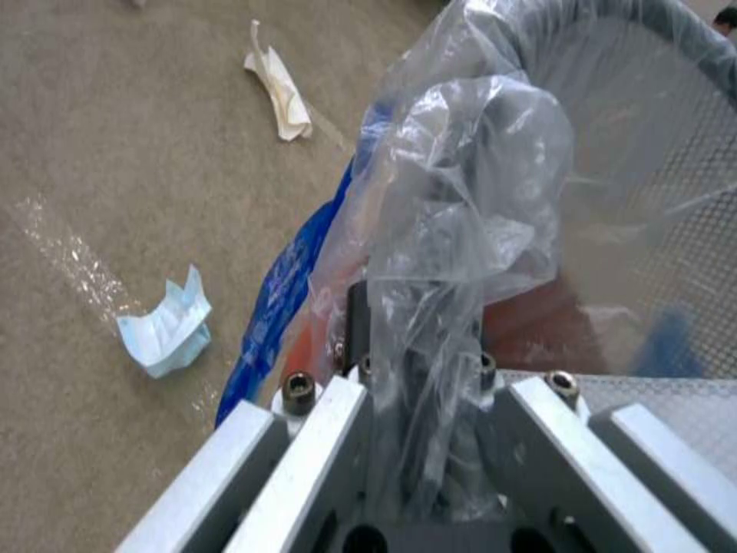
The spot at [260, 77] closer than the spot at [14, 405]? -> no
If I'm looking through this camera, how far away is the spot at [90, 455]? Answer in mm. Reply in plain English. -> Around 371mm.
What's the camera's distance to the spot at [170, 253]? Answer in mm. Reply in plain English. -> The camera is 525mm from the spot at [170, 253].
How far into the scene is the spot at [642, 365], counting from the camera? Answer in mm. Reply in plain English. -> Estimated at 220mm.
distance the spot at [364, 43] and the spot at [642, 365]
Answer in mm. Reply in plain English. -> The distance is about 1193mm.
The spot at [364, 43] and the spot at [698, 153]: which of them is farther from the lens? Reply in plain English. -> That would be the spot at [364, 43].
